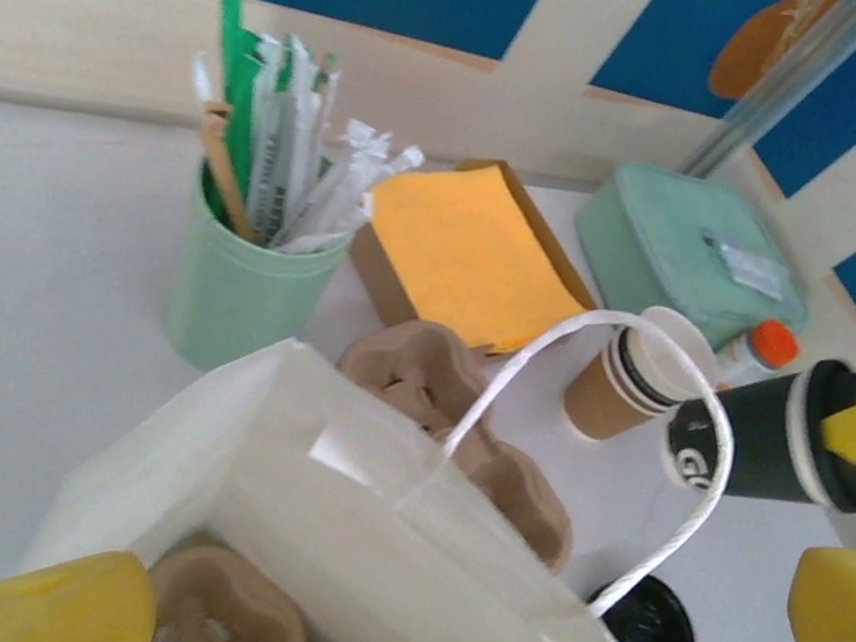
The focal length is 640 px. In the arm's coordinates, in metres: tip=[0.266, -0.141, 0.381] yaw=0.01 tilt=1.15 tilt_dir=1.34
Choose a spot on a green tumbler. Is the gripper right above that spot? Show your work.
Green tumbler: pixel (247, 297)
Where the gripper would land: below the image
Error right in the image ≈ -0.026 m
Error up in the image ≈ 0.242 m
Image right, in the arm's axes = (cos(yaw), sin(yaw)) = (cos(0.01), sin(0.01)) = (1.000, 0.010)
Image up, in the arm's axes = (-sin(yaw), cos(yaw)) = (-0.010, 1.000)
Move = error right · image right + error up · image up = -0.026 · (1.000, 0.010) + 0.242 · (-0.010, 1.000) = (-0.028, 0.242) m
Goal = tip + move = (0.266, -0.141) + (-0.028, 0.242) = (0.238, 0.101) m
Distance to move = √((-0.028)² + 0.242²) = 0.244 m
Lined up (within 0.02 m)? 0.244 ≥ 0.02, so no
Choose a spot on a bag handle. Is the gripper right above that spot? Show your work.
Bag handle: pixel (594, 318)
Where the gripper would land: below the image
Error right in the image ≈ 0.077 m
Error up in the image ≈ 0.116 m
Image right, in the arm's axes = (cos(yaw), sin(yaw)) = (cos(0.01), sin(0.01)) = (1.000, 0.010)
Image up, in the arm's axes = (-sin(yaw), cos(yaw)) = (-0.010, 1.000)
Move = error right · image right + error up · image up = 0.077 · (1.000, 0.010) + 0.116 · (-0.010, 1.000) = (0.076, 0.117) m
Goal = tip + move = (0.266, -0.141) + (0.076, 0.117) = (0.342, -0.024) m
Distance to move = √(0.076² + 0.117²) = 0.140 m
Lined up (within 0.02 m)? 0.140 ≥ 0.02, so no
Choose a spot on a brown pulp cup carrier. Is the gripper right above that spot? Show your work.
Brown pulp cup carrier: pixel (413, 364)
Where the gripper would land: below the image
Error right in the image ≈ 0.111 m
Error up in the image ≈ 0.265 m
Image right, in the arm's axes = (cos(yaw), sin(yaw)) = (cos(0.01), sin(0.01)) = (1.000, 0.010)
Image up, in the arm's axes = (-sin(yaw), cos(yaw)) = (-0.010, 1.000)
Move = error right · image right + error up · image up = 0.111 · (1.000, 0.010) + 0.265 · (-0.010, 1.000) = (0.108, 0.266) m
Goal = tip + move = (0.266, -0.141) + (0.108, 0.266) = (0.374, 0.125) m
Distance to move = √(0.108² + 0.266²) = 0.287 m
Lined up (within 0.02 m)? 0.287 ≥ 0.02, so no
